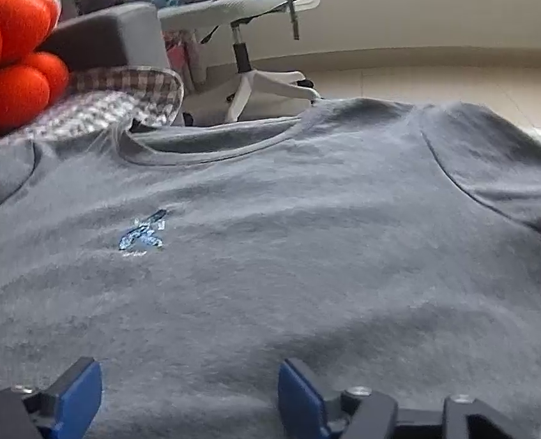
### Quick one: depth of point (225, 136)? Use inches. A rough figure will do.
Depth: 15 inches.

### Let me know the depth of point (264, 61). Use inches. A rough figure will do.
Depth: 91 inches.

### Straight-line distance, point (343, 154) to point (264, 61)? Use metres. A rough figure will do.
roughly 2.12 metres

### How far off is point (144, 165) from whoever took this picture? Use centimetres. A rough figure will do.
It's about 36 centimetres away.

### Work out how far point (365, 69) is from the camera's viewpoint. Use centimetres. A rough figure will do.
The depth is 218 centimetres.

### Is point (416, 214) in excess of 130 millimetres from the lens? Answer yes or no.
yes

